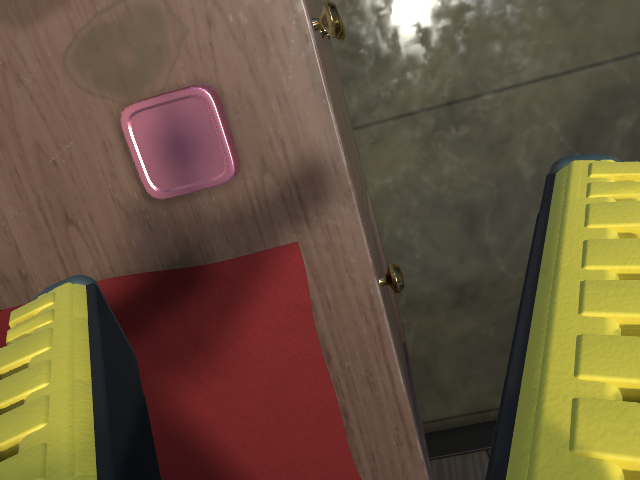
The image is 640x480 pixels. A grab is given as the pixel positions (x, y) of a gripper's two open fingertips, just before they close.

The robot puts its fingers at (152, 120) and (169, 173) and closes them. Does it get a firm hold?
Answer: No

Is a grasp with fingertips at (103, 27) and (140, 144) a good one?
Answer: No

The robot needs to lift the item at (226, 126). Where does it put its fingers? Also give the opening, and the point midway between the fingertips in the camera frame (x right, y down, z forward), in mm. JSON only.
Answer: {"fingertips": [[172, 82], [205, 195]], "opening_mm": 90, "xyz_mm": [-102, -78, 447]}

